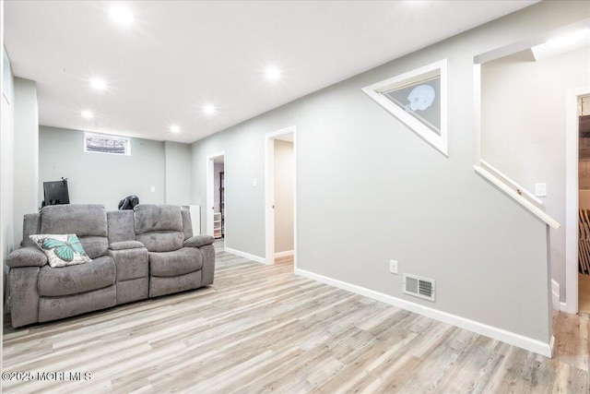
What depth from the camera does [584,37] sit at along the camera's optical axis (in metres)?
2.54

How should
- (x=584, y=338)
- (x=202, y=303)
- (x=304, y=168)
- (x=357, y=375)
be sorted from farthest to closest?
(x=304, y=168), (x=202, y=303), (x=584, y=338), (x=357, y=375)

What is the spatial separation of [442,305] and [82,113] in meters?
5.69

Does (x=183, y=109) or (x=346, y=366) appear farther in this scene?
(x=183, y=109)

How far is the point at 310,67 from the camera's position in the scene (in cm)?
308

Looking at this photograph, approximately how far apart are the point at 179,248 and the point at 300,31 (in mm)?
2792

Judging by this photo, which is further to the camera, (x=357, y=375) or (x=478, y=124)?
(x=478, y=124)

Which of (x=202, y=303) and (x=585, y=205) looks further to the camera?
(x=585, y=205)

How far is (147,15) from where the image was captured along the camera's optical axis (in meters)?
2.20

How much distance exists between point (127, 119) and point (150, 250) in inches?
109

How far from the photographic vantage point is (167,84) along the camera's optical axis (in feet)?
11.5

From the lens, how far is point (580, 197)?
171 inches

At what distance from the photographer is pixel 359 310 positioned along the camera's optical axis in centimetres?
279

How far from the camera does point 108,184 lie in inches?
239

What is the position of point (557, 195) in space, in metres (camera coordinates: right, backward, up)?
(2.60, -2.83, 0.02)

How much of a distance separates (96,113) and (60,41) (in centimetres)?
232

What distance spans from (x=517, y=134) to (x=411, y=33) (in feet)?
5.47

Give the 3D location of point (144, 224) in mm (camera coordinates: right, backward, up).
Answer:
(-1856, -3512, -340)

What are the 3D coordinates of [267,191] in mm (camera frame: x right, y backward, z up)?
(-429, -4496, 87)

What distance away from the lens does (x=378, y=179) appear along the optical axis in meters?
3.03

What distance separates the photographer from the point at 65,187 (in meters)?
4.73

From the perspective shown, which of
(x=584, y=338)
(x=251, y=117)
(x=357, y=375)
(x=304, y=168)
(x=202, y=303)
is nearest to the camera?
(x=357, y=375)

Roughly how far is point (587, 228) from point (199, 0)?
5280 millimetres
